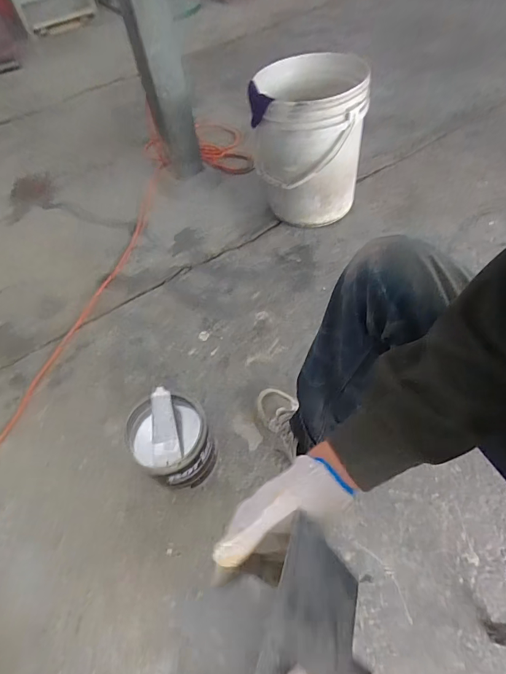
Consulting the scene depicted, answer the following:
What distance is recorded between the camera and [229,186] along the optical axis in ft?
4.75

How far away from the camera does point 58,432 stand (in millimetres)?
902

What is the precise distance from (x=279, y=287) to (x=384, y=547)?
2.188 feet

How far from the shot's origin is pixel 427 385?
37.8cm

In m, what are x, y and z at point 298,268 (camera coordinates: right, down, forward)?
(0.130, -0.195, 1.133)

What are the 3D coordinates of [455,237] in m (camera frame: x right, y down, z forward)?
(0.584, -0.285, 1.146)

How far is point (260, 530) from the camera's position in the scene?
341 mm

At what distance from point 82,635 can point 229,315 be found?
72.7cm

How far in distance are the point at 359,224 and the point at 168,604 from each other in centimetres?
108.0

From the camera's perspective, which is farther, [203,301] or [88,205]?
[88,205]

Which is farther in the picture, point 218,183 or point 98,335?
point 218,183

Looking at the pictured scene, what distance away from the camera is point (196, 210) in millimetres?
1368

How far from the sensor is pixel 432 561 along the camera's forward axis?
2.306ft

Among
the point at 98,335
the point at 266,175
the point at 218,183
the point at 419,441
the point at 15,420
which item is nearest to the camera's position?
the point at 419,441

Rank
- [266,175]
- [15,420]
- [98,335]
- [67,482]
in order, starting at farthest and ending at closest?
[266,175], [98,335], [15,420], [67,482]

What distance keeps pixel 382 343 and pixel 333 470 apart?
7.42 inches

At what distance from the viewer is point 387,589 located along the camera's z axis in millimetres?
695

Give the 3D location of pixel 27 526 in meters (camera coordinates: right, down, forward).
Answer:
(-0.450, 0.379, 0.796)

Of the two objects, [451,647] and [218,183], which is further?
[218,183]

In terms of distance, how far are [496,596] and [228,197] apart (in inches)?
51.20

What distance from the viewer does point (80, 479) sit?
2.777 feet

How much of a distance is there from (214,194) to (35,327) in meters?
0.73

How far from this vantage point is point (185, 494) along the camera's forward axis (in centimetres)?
81.3
